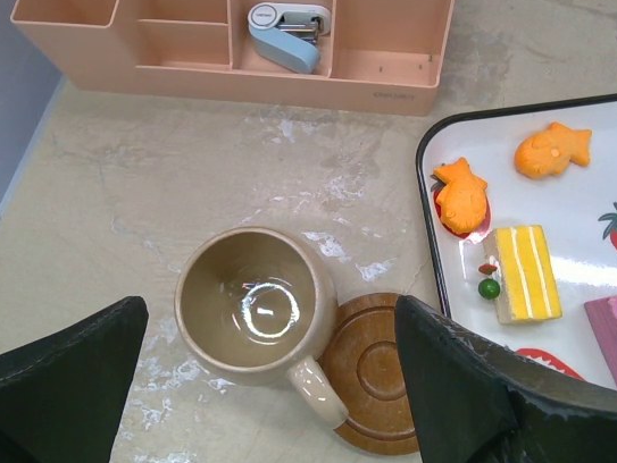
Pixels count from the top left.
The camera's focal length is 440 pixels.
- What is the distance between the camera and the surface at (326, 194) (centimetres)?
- ~36.0 centimetres
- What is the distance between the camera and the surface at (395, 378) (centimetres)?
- ~31.2 centimetres
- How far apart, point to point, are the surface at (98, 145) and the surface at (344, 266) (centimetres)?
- ~24.5 centimetres
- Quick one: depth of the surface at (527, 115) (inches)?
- ~13.9 inches
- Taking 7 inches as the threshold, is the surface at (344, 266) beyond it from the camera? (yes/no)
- yes
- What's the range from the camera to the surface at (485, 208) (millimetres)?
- ~328 millimetres
